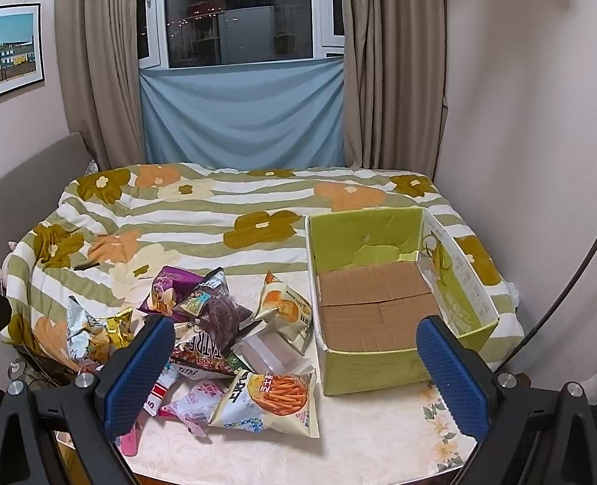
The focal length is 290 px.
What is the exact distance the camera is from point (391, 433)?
0.32m

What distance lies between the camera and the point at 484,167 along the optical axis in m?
1.02

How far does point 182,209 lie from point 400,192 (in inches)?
37.71

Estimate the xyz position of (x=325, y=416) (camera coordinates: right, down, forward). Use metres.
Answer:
(0.039, 0.244, 0.348)

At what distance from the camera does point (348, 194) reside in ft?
3.77

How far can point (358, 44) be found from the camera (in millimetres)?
1126

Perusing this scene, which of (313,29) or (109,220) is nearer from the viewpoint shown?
(109,220)

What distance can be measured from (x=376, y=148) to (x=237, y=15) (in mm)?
1123

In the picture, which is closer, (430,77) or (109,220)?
(109,220)

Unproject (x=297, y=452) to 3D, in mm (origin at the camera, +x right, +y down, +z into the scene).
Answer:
(-1, 275, 304)

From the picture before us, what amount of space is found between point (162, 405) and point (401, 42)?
5.601 ft

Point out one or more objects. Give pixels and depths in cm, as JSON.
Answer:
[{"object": "green cardboard box", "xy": [386, 291], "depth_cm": 53.1}, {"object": "bench", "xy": [339, 440], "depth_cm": 31.6}, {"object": "dark brown packet", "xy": [218, 315], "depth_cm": 41.9}, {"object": "snack packets", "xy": [218, 338], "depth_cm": 41.2}, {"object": "bed", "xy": [199, 207], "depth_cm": 113.2}]

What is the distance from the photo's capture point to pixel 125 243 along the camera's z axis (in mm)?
1000

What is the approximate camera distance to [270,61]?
4.459 ft

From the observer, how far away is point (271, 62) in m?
1.36

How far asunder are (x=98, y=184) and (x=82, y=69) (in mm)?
733

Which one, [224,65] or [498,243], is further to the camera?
[224,65]

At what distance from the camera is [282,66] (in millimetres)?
1376
